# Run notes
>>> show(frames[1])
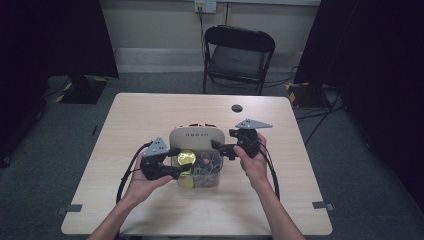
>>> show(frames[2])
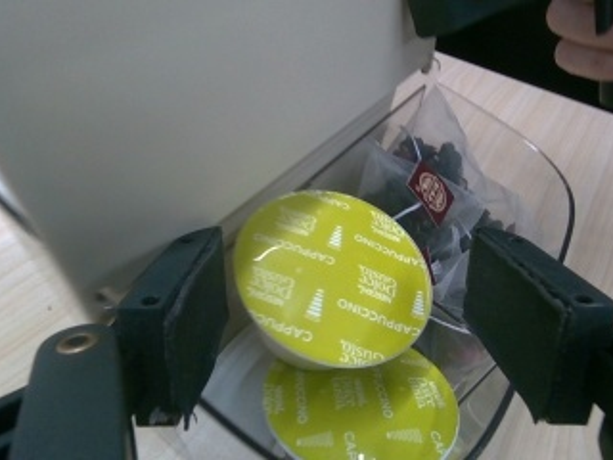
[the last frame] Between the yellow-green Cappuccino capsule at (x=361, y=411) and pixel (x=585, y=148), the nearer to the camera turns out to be the yellow-green Cappuccino capsule at (x=361, y=411).
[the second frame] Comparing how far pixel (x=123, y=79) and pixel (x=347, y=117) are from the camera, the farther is pixel (x=347, y=117).
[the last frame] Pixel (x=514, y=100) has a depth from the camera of 42cm.
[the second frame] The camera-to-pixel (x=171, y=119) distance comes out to 8cm.
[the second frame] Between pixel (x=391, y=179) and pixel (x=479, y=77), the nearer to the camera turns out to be pixel (x=391, y=179).
